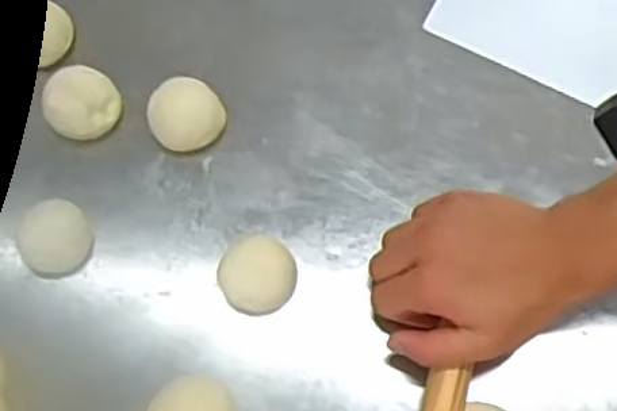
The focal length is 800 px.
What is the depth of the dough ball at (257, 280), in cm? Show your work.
Edge pixels: (255, 234), (255, 316)
Actual size: about 5.3 cm
Apparent size = 316 - 234 = 82 px
Distance = focal length * actual size / apparent size = 800 * 5.3 / 82 = 51.7 cm
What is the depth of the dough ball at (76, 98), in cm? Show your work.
Edge pixels: (41, 103), (122, 103)
Actual size: about 5.5 cm
Apparent size = 122 - 41 = 81 px
Distance = focal length * actual size / apparent size = 800 * 5.5 / 81 = 54.3 cm
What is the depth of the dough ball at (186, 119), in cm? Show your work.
Edge pixels: (146, 114), (227, 115)
Actual size: about 5.6 cm
Apparent size = sqrt((227 - 146)^2 + (115 - 114)^2) = 81 px
Distance = focal length * actual size / apparent size = 800 * 5.6 / 81 = 55.3 cm
